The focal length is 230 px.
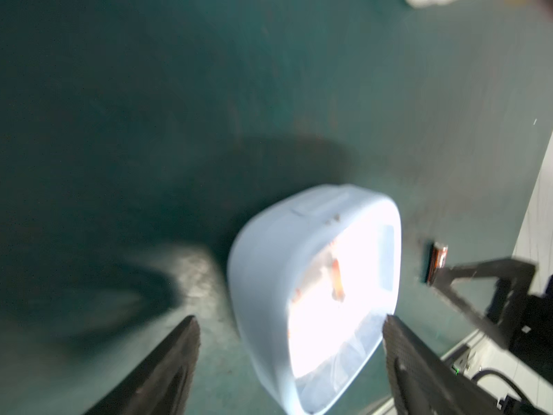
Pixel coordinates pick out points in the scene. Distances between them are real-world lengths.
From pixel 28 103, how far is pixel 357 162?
13.8 cm

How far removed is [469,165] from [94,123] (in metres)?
0.312

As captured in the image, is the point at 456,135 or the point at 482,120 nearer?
the point at 456,135

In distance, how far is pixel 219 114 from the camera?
0.092 metres

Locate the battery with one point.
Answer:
[436, 263]

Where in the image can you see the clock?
[316, 287]

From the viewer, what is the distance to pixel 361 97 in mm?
127

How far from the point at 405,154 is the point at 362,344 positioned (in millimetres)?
124

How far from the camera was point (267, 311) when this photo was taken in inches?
3.36

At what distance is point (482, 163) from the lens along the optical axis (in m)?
0.256

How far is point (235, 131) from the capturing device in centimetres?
9.7

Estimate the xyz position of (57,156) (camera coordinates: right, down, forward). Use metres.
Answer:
(-0.064, -0.014, 0.073)

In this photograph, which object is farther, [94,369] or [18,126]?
[94,369]

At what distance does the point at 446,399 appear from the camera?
0.056 m

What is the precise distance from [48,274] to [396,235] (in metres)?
0.142

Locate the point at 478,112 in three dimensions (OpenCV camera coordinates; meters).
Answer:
(0.204, -0.090, 0.219)

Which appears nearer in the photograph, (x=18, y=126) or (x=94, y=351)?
(x=18, y=126)

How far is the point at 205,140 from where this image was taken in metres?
0.092

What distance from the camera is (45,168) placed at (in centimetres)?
7.2
